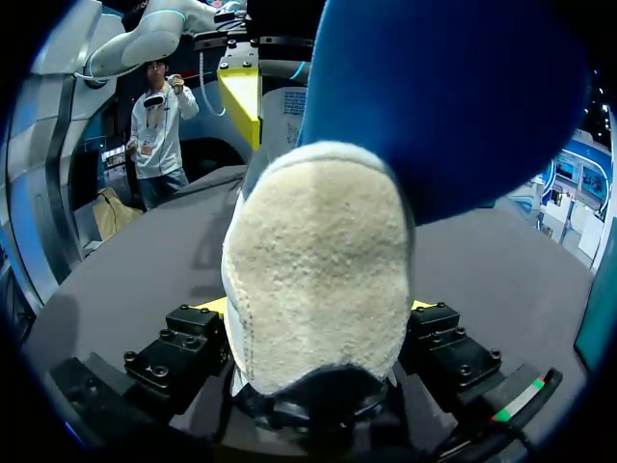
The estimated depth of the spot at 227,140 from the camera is 226.0 cm.
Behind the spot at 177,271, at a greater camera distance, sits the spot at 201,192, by 29.5 cm.
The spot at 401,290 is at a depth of 5.0 cm.
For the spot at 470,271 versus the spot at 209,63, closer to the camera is the spot at 470,271.
